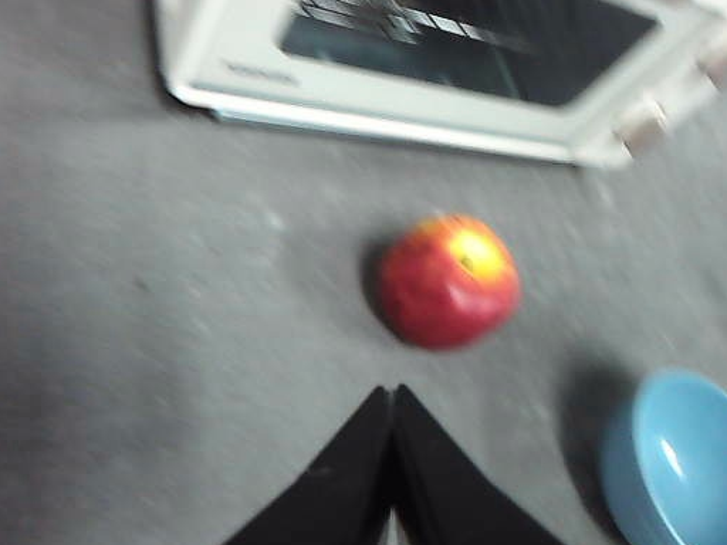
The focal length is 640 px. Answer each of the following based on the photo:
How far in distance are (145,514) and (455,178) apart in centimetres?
30.1

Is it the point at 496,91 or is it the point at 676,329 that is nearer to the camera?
the point at 496,91

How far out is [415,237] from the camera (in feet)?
1.132

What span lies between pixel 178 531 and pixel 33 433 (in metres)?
0.070

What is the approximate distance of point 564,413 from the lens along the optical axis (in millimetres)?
404

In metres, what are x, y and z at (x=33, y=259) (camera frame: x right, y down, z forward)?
(-0.148, -0.006, 0.298)

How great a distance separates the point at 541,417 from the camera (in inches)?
15.50

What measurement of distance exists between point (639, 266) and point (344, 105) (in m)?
0.289

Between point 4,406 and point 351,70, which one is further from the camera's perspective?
point 351,70

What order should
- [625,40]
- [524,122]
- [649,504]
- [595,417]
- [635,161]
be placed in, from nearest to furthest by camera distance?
[649,504] < [625,40] < [595,417] < [524,122] < [635,161]

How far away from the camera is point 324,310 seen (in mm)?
358

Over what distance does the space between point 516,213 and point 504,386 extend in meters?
0.147

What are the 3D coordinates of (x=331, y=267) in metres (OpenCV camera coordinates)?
(-0.018, -0.003, 0.374)

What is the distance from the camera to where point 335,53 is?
0.345m

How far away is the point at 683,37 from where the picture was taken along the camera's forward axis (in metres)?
0.396

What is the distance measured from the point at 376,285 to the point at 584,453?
16.5 cm

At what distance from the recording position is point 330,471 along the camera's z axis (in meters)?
0.090

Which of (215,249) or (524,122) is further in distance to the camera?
(524,122)

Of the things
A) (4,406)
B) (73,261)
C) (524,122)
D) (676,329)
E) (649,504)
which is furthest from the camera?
(676,329)

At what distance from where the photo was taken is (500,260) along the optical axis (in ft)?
1.136

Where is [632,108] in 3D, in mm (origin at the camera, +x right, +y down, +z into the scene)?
(195, -119, 456)

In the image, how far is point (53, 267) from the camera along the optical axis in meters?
0.301

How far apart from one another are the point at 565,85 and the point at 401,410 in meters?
0.368
